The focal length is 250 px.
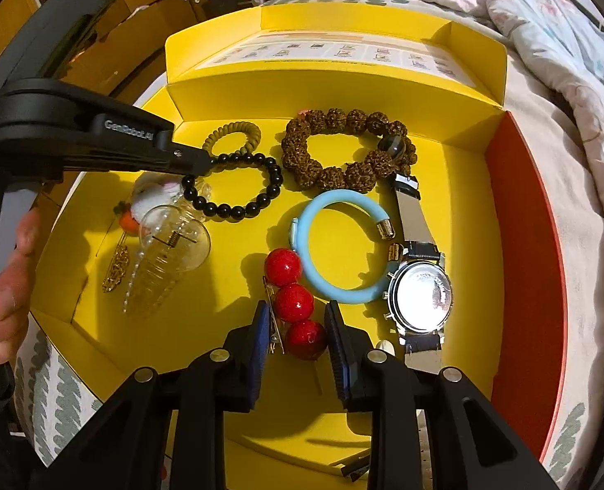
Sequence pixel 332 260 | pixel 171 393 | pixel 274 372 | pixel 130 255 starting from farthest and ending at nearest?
pixel 130 255
pixel 332 260
pixel 274 372
pixel 171 393

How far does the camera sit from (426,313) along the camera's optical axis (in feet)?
0.360

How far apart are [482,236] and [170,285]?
0.205 metres

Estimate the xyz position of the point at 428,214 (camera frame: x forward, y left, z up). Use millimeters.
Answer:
(149, -81, 19)

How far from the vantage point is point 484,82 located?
151mm

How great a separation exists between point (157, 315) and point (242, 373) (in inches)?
3.95

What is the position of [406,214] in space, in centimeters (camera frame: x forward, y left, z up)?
(13.5, -5.9, 1.7)

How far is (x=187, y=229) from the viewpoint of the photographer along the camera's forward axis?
13.1 cm

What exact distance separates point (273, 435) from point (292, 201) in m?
0.140

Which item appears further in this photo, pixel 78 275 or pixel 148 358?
pixel 78 275

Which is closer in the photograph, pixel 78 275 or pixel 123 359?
pixel 123 359

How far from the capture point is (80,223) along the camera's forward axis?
0.155 metres

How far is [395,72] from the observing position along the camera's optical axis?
0.155 m

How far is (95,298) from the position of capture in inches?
6.07

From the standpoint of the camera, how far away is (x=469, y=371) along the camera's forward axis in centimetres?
10.3

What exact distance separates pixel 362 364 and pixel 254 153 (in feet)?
0.572

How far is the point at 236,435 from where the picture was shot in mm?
103

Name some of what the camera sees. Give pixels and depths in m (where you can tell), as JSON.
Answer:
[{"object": "red ball hairpin", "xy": [295, 299], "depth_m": 0.110}, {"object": "black bead bracelet", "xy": [239, 186]}, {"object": "yellow box", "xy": [457, 211], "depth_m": 0.148}]
